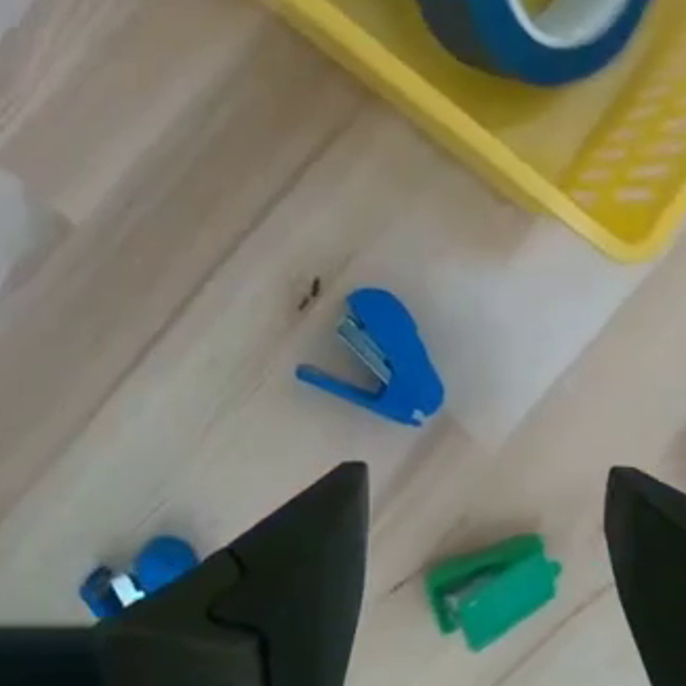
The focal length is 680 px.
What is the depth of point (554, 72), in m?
0.169
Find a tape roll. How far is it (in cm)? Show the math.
Pixel: (541, 47)
Edges: (440, 39), (628, 39)
Size in the image = 628 − 440 = 188 px
Physical size ≈ 4.8 cm
Distance = focal length × physical size ÷ size in the image = 680 × 4.8 ÷ 188 = 17.4 cm
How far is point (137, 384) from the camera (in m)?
0.188
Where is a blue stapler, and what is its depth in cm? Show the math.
Pixel: (377, 331)
Edges: (337, 332), (440, 384)
Size in the image = √((440 − 337)² + (384 − 332)²) = 115 px
Physical size ≈ 3.2 cm
Distance = focal length × physical size ÷ size in the image = 680 × 3.2 ÷ 115 = 18.9 cm
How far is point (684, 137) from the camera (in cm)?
16.0
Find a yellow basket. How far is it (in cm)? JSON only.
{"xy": [602, 150], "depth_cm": 19.2}
